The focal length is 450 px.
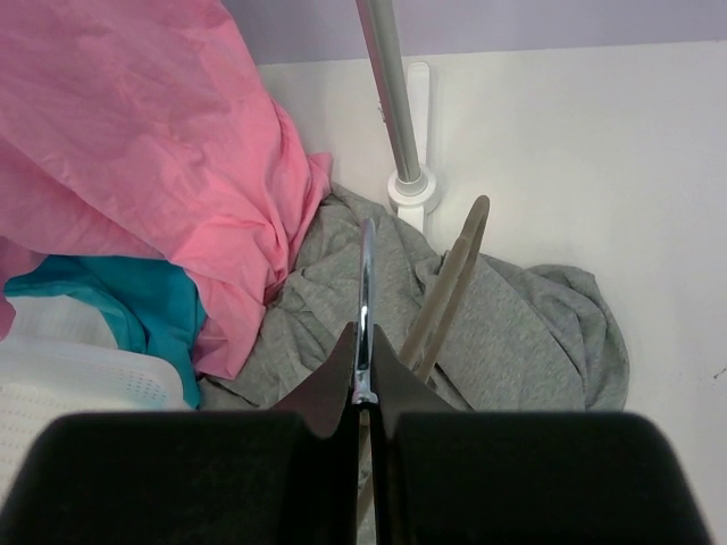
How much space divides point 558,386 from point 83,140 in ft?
1.50

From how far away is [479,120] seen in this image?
540mm

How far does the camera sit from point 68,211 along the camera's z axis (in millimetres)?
395

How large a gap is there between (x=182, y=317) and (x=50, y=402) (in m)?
0.18

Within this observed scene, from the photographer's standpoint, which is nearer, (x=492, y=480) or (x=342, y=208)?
(x=492, y=480)

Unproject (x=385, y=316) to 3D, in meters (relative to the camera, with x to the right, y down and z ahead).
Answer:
(0.017, 0.036, 0.420)

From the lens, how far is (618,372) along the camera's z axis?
382 mm

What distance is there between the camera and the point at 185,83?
43.8 cm

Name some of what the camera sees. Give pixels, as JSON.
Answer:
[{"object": "greyish-brown hanger", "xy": [451, 285]}]

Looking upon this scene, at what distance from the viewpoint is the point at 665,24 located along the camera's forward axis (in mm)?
517

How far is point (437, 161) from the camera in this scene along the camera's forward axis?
527 millimetres

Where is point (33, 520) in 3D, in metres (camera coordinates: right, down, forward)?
(-0.022, 0.016, 0.029)

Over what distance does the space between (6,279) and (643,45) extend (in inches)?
29.83

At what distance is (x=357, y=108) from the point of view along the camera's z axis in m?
0.58

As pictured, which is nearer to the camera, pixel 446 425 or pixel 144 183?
pixel 446 425

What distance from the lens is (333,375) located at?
0.10 m

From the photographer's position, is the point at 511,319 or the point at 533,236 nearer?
the point at 511,319

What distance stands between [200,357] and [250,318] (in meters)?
0.07
